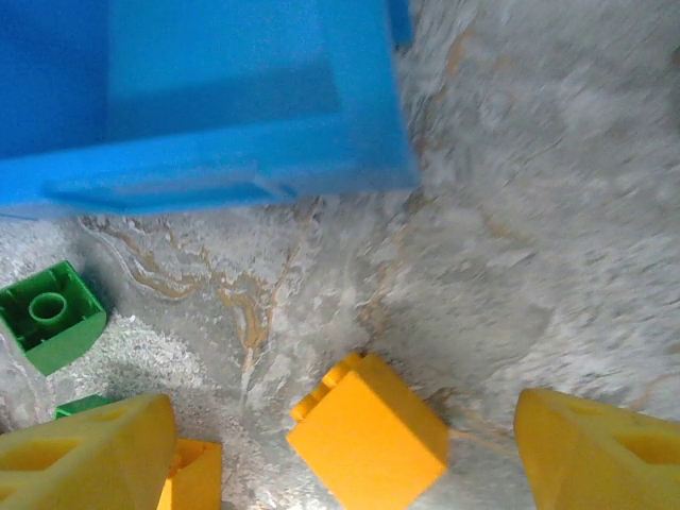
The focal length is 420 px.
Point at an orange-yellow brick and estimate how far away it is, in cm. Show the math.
Position in the image: (369, 438)
Endpoints: (324, 483), (414, 395)
Span in the image = sqrt((414 - 324)^2 + (483 - 395)^2) = 126 px
Real span: about 4.0 cm
Depth = focal length * real span / span in the image = 420 * 4.0 / 126 = 13.3 cm
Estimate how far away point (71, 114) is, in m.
0.17
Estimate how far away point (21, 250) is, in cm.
20.1
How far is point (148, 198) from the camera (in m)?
0.14
